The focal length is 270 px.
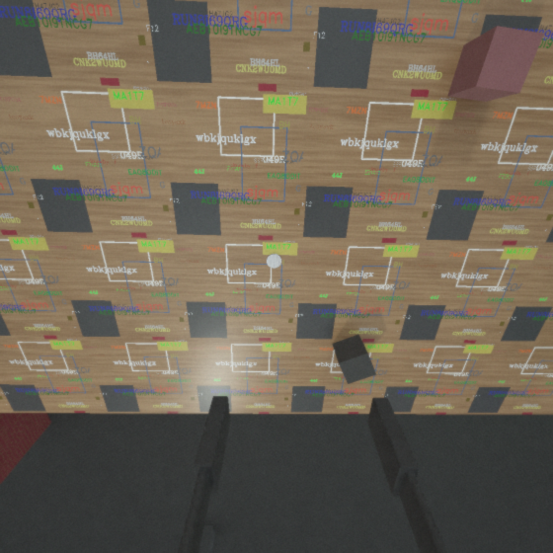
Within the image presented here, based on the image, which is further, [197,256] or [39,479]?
[39,479]

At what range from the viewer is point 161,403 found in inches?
18.45

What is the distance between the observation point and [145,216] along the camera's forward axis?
0.334 meters

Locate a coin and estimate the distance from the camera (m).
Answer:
[274,261], 0.360 m

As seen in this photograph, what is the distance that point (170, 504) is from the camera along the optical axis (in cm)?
181.2

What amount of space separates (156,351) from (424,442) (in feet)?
5.955

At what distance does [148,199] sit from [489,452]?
7.546 ft

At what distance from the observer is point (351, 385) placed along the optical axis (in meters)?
0.459

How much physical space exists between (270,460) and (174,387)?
1.519 meters

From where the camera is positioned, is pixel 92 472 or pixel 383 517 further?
pixel 383 517

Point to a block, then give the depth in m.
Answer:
(354, 358), 0.378 m

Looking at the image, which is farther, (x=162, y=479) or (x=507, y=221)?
(x=162, y=479)

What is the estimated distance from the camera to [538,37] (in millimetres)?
233

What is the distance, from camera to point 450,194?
33.0cm

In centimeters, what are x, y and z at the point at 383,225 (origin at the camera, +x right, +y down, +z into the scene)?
(13.9, -6.6, 34.5)

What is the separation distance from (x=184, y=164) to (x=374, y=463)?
6.611 ft

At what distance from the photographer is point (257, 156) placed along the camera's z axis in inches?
12.14

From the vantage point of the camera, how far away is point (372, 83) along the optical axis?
281 millimetres

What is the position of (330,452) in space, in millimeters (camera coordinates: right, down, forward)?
(326, 1069, 1616)
